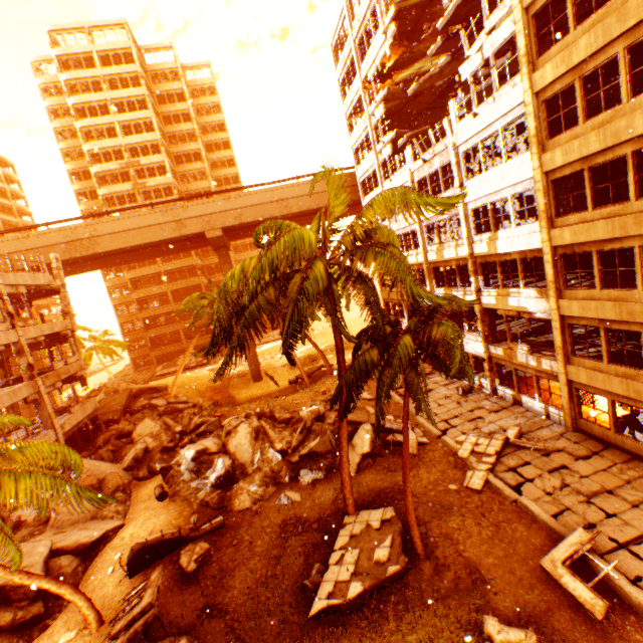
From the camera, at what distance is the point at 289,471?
52.7ft

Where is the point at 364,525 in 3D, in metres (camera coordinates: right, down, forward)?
(1.56, 7.49, 11.77)

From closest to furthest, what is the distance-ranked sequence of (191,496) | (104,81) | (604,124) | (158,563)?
(604,124), (158,563), (191,496), (104,81)

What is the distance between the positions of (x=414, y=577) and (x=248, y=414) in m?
14.6

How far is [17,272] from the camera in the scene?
1931 centimetres

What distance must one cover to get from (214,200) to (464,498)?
103 feet

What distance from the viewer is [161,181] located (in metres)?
46.4

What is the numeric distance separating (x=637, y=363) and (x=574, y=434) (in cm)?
404

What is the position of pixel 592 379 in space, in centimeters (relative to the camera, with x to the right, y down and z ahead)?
(1125, 240, 1336)

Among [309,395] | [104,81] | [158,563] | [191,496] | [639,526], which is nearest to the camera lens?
[639,526]

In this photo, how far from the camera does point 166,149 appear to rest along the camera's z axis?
48.4m

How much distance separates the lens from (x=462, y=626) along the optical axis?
822cm

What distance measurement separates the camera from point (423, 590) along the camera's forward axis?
31.0ft

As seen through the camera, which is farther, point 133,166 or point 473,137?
point 133,166

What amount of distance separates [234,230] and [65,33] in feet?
122

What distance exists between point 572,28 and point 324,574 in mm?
20159

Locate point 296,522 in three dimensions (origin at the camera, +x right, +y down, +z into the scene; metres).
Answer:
(-1.01, 8.29, 13.23)

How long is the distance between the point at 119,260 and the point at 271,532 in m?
36.0

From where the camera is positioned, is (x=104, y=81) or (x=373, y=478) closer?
(x=373, y=478)

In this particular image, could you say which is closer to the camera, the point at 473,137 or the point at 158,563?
the point at 158,563

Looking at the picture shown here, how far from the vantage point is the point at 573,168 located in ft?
39.5

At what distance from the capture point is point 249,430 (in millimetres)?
18516

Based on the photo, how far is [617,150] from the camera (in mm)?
10570
